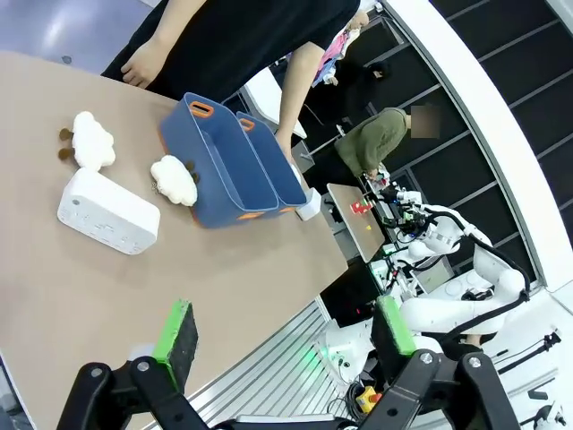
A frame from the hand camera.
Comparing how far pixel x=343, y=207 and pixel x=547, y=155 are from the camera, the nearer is pixel x=343, y=207.
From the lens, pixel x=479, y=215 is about 13.3 feet away.
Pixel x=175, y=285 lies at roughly 1.6 feet from the camera.
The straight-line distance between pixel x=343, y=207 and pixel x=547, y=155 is 11.5 feet.
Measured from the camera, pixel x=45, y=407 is 0.7 feet away.
